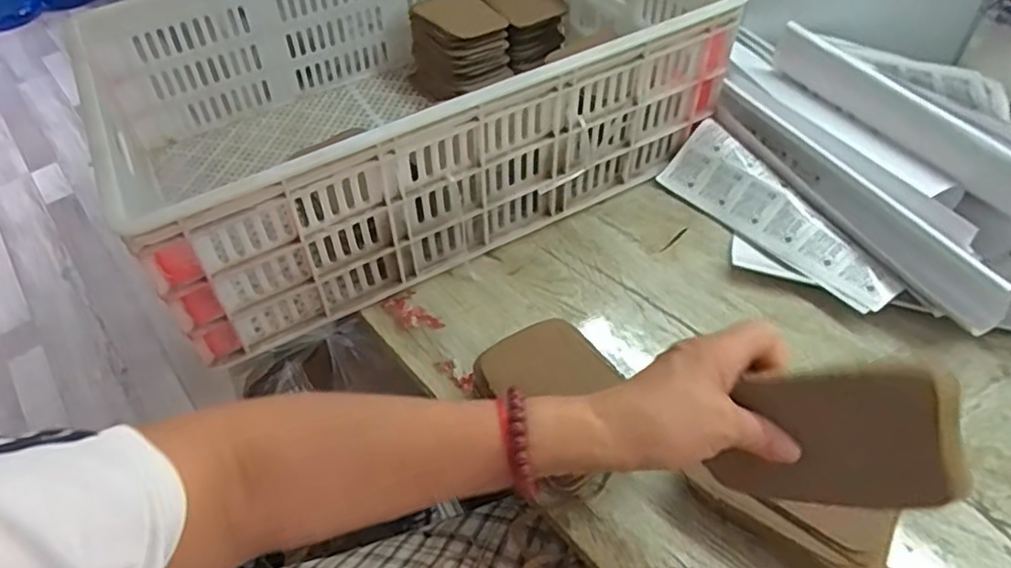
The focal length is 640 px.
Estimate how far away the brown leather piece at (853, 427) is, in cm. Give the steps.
Edge pixels: (704, 466), (968, 466)
Real span ~ 14.1 cm
Span in pixels = 968 - 704 = 264 px
Depth = focal length * real span / span in pixels = 640 * 14.1 / 264 = 34.2 cm
